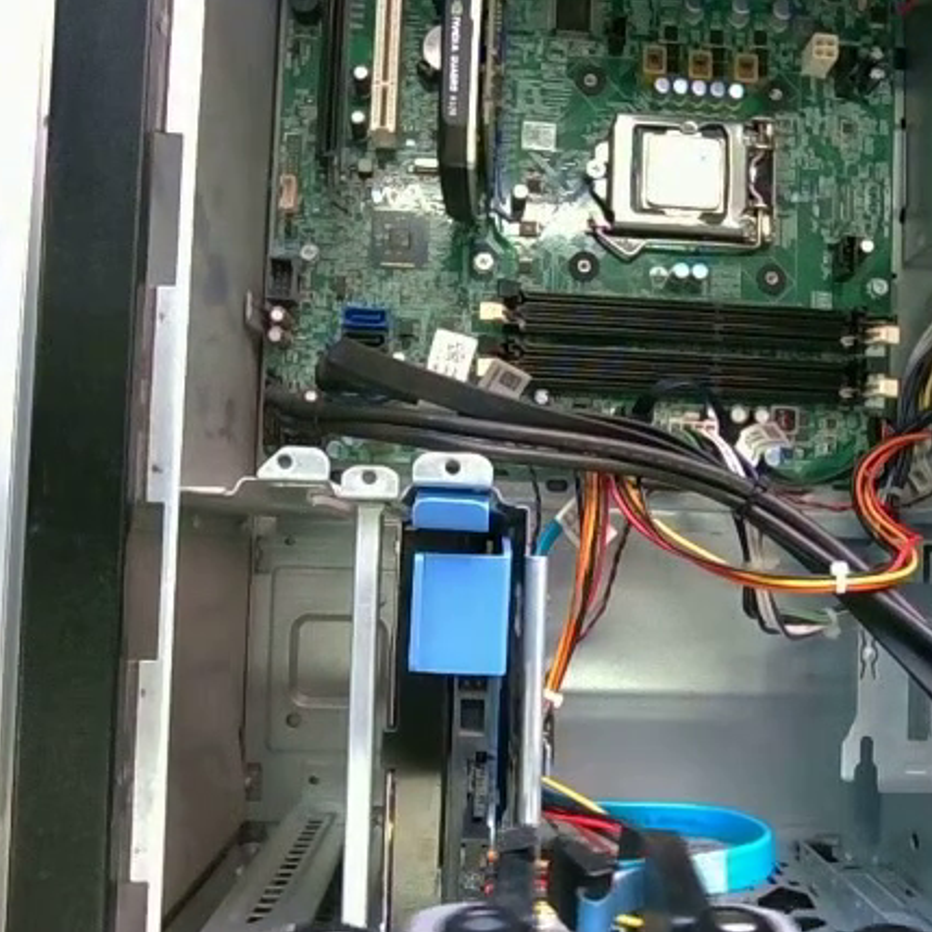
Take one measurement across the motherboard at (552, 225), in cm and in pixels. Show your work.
Actual size ~ 24.5 cm
Edges: (272, 219), (893, 233)
Size in pixels = sqrt((893 - 272)**2 + (233 - 219)**2) = 621 px
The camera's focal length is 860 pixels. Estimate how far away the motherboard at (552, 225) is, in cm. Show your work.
Distance from the camera = focal length * actual size / size in pixels = 860 * 24.5 / 621 = 33.9 cm
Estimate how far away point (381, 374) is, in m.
0.26
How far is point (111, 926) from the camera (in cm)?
16.6
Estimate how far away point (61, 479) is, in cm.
16.5
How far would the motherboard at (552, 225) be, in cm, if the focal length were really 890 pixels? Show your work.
Distance from the camera = focal length * actual size / size in pixels = 890 * 24.5 / 621 = 35.1 cm
